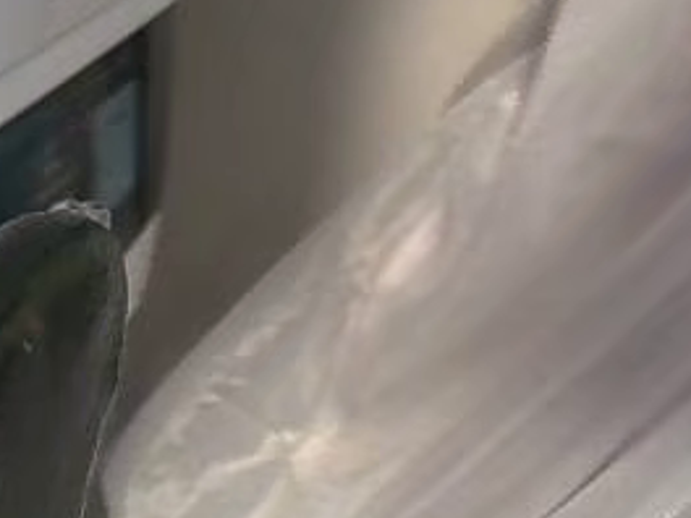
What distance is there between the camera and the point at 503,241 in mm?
359

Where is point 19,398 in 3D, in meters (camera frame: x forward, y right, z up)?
(0.072, -0.022, -0.009)

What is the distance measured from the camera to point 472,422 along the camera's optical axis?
0.383 metres

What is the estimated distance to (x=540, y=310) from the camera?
0.352 meters

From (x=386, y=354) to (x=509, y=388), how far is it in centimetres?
5.7

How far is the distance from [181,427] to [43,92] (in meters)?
0.257

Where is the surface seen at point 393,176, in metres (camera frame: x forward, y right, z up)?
(0.389, 0.018, 0.031)

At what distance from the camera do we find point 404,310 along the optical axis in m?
0.396

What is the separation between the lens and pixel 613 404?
13.63 inches

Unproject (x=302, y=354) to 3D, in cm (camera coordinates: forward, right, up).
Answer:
(44.0, -1.8, -3.9)

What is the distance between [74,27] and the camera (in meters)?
0.278

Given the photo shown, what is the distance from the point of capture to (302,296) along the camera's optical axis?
1.430ft

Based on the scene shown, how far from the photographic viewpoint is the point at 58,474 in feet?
0.274

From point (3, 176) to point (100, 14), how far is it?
0.054m

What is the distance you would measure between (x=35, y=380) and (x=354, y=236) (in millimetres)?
335

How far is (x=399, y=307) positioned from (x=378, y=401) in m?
0.041

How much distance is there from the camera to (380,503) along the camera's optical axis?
0.422 m
